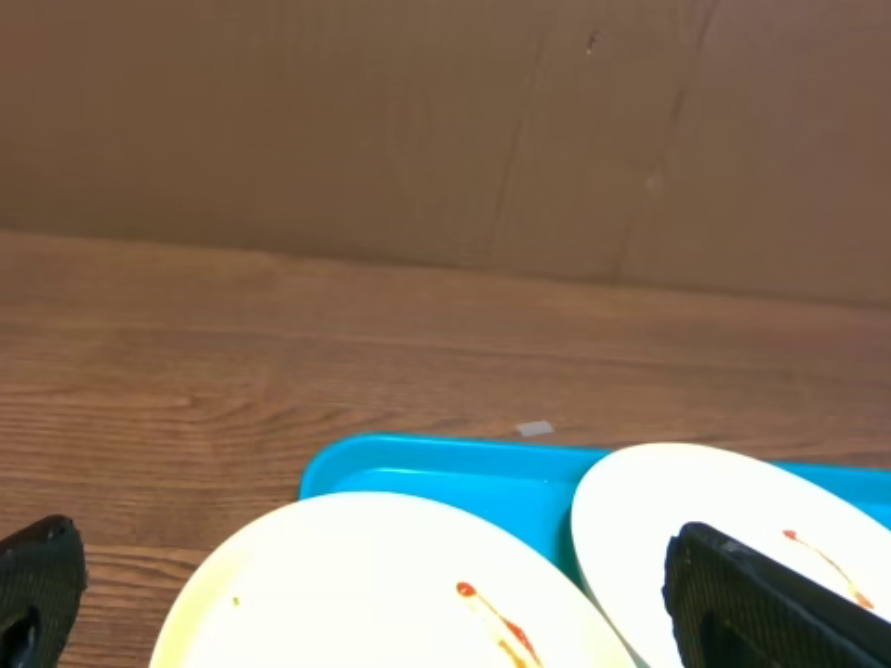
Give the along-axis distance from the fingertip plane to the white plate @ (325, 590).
12 cm.
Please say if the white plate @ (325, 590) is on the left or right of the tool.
Left.
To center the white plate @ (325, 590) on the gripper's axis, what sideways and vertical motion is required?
Left by 2 cm; down by 15 cm.
